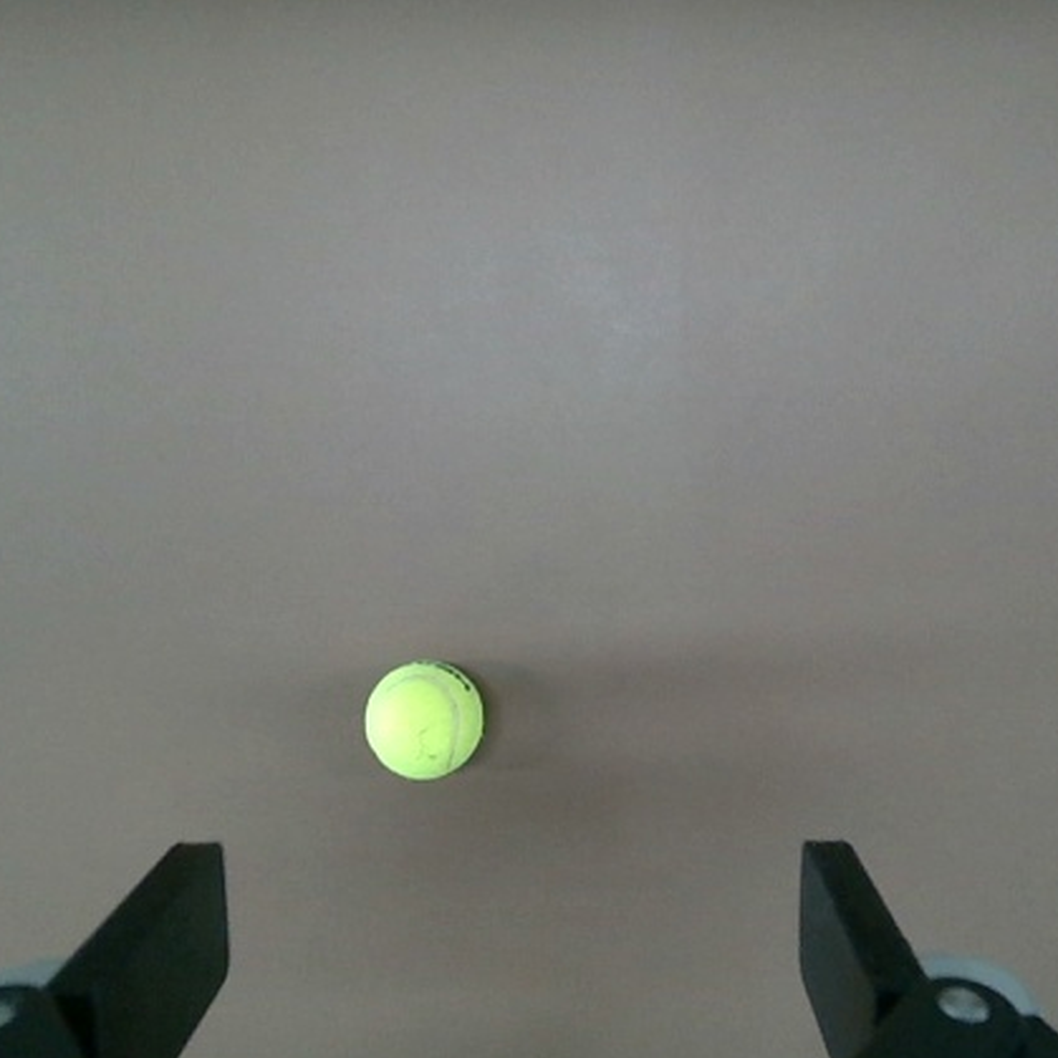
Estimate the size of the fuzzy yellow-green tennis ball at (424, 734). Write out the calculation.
Real size ≈ 6.3 cm
Endpoints: (424, 662), (424, 778)
Size in the image = 778 − 662 = 116 px
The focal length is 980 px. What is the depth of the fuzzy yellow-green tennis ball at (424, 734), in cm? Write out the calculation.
Distance = focal length × real size / size in the image = 980 × 6.3 / 116 = 53.2 cm
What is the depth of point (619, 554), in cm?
57.5
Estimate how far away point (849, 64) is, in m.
0.559
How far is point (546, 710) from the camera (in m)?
0.580
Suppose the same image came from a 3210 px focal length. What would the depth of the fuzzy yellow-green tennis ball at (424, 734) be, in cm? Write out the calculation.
Distance = focal length × real size / size in the image = 3210 × 6.3 / 116 = 174.3 cm
